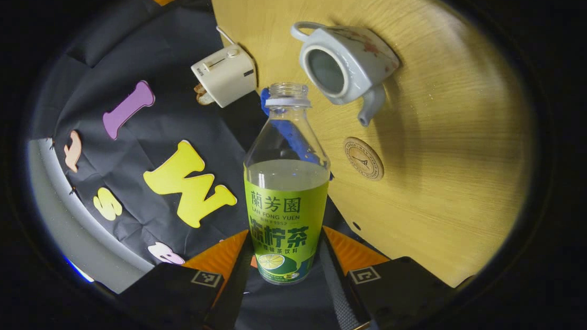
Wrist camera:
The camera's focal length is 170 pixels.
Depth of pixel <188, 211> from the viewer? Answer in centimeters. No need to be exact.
57 centimeters
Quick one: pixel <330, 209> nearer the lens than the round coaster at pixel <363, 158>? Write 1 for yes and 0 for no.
0
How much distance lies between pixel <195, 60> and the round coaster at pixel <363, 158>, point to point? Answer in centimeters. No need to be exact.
70 centimeters
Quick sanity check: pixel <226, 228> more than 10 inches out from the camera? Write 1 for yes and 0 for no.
1
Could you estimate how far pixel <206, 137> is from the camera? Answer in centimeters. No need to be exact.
53 centimeters
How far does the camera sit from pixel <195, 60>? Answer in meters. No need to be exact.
0.46 meters
